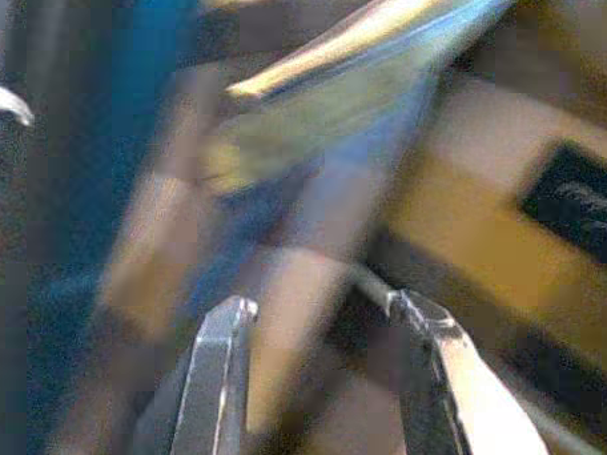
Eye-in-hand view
Between the spot at column 417, row 303 and the spot at column 459, row 378, which is nearer the lens?

the spot at column 459, row 378

Say the depth of the spot at column 443, row 422. Answer in m.

0.074 m

Where along the depth axis is the spot at column 213, row 374, counting from the camera in m?

0.080 m

From this vantage point, how far off is the spot at column 497, row 399 in m?

0.075 m

